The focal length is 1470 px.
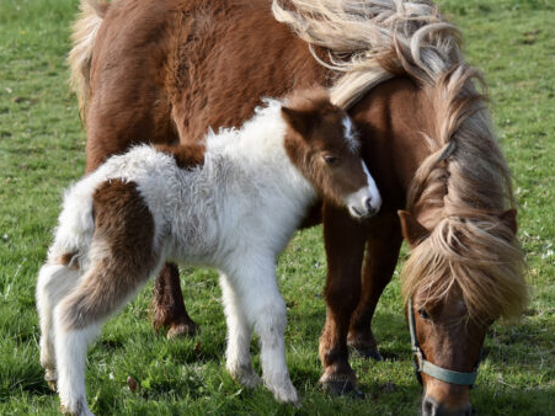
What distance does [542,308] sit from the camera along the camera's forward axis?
11230 mm

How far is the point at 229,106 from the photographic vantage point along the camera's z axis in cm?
1007

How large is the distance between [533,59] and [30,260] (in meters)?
16.7

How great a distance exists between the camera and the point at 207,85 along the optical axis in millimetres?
10369

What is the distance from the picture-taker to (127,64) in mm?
11181

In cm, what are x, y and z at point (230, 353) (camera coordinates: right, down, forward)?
(-28, 88, 886)

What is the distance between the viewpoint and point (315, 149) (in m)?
8.46

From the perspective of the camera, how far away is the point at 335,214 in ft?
28.7

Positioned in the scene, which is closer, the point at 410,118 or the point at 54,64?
the point at 410,118

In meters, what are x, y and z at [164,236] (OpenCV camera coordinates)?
(-0.62, 0.16, 8.04)

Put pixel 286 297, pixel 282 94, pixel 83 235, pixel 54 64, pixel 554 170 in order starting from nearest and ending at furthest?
pixel 83 235 < pixel 282 94 < pixel 286 297 < pixel 554 170 < pixel 54 64

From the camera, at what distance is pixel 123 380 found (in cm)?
911

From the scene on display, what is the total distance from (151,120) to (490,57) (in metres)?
18.1

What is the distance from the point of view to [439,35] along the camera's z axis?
29.8ft

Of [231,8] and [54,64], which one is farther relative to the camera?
[54,64]

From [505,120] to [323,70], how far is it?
39.9ft

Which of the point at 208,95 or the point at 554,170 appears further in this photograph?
the point at 554,170

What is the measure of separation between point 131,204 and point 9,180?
34.0 ft

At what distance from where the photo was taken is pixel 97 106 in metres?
11.4

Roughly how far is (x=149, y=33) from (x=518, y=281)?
4.89 metres

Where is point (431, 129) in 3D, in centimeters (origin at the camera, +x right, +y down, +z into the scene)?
(85, -43, 814)

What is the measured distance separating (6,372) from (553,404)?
328 cm

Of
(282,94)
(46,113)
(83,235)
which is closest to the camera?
(83,235)
